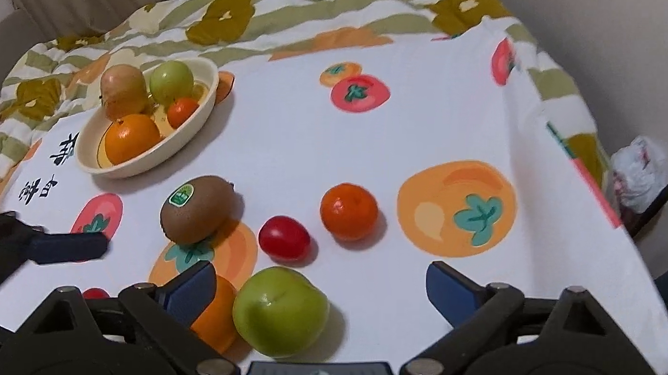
Input: Suppose a sound pulse were emitted from the camera. Which would it hit later, the brownish apple near x=123, y=90 or the loose tangerine near x=350, y=212?
Output: the brownish apple
Input: If the gripper traveled in a straight line from the camera to each object, which trip would be longer, the green apple near x=281, y=311 or the green fruit near x=171, y=80?
Output: the green fruit
Input: If the green apple near x=281, y=311 and the orange near x=131, y=138 swapped places, on which side of the orange near x=131, y=138 would the green apple near x=281, y=311 then be in the image, right or left?
Output: left
Input: With a dark bar growing down from the image's top, would the small tangerine near x=183, y=111 stay uncovered longer than the red cherry tomato near x=284, y=238?
Output: no
Input: Using a depth slice that isolates whichever of the green apple near x=281, y=311 and the orange near x=131, y=138 is nearer, would the slice contain the orange near x=131, y=138?
Output: no
Input: With only the camera's flash lighting them and equally reflective surfaces, which should I tell someone will look brighter, the red cherry tomato near x=284, y=238 or the green fruit near x=171, y=80?
Output: the red cherry tomato
